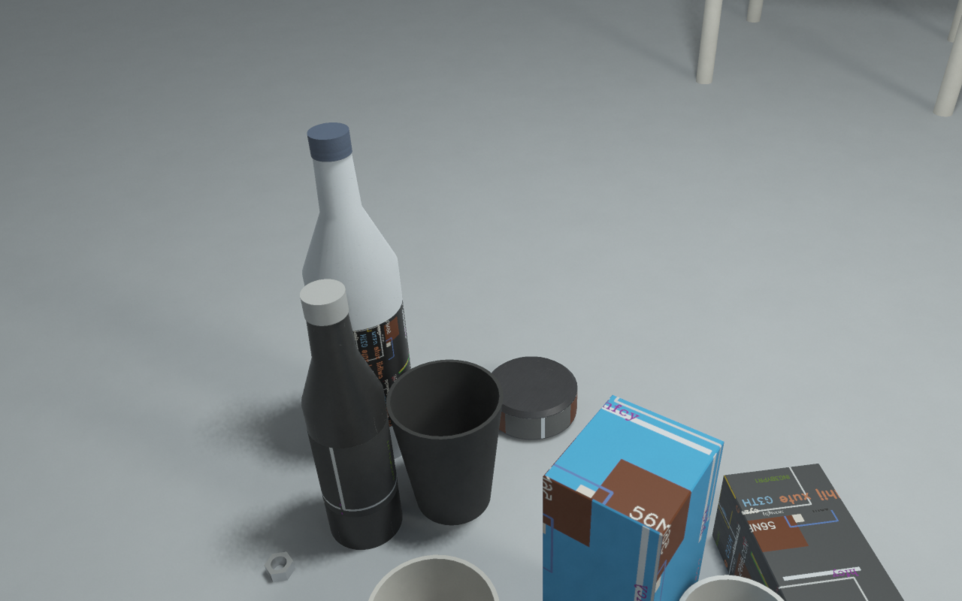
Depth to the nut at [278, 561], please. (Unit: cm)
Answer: 63.2 cm
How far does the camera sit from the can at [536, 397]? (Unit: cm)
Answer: 72.8 cm
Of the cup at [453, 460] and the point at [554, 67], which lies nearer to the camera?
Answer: The cup at [453, 460]
